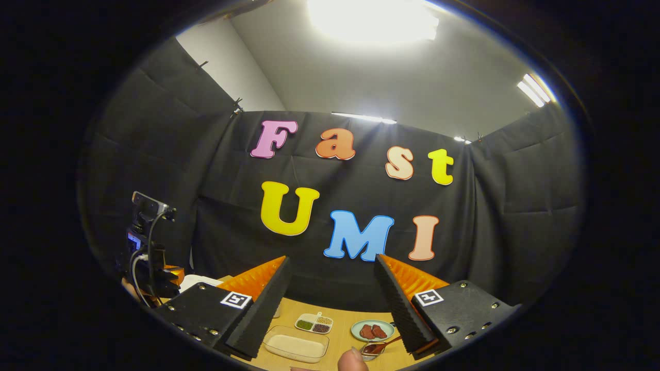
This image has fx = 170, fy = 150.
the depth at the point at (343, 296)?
approx. 0.768 m

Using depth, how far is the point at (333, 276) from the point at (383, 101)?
approx. 2.762 m

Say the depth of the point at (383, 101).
approx. 2.279 m

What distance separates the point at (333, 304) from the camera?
approx. 0.753 m

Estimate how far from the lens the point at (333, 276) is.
approx. 0.806 m

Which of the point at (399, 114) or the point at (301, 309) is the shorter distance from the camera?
the point at (301, 309)

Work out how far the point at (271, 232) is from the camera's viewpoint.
approx. 0.845 m

